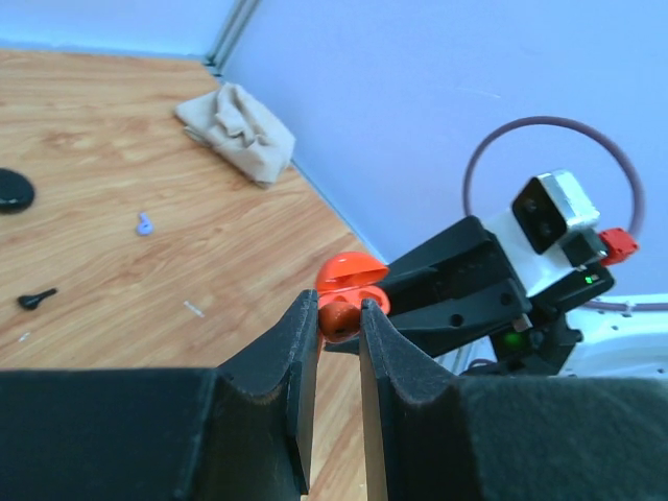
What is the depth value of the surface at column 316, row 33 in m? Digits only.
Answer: 0.764
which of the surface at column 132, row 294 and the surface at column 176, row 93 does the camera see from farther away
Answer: surface at column 176, row 93
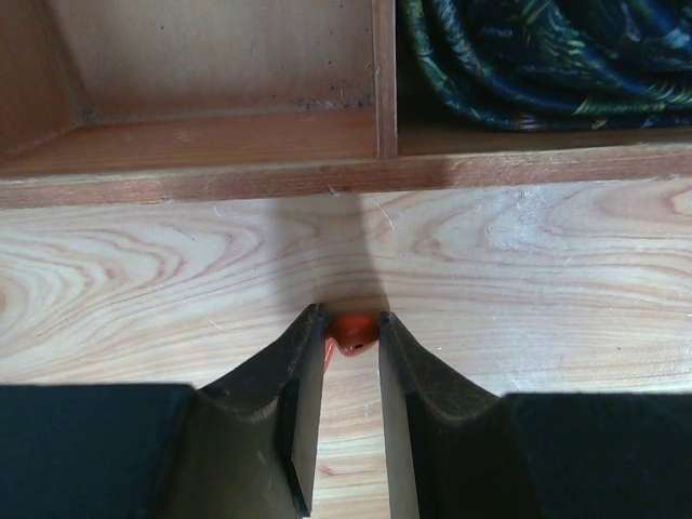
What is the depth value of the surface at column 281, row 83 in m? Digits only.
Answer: 0.111
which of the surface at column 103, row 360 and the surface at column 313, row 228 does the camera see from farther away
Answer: surface at column 103, row 360
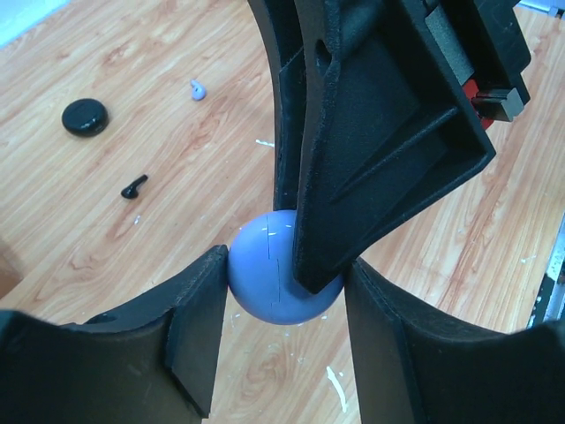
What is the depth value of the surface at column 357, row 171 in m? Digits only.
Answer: 0.112
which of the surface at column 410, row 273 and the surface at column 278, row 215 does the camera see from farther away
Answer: surface at column 410, row 273
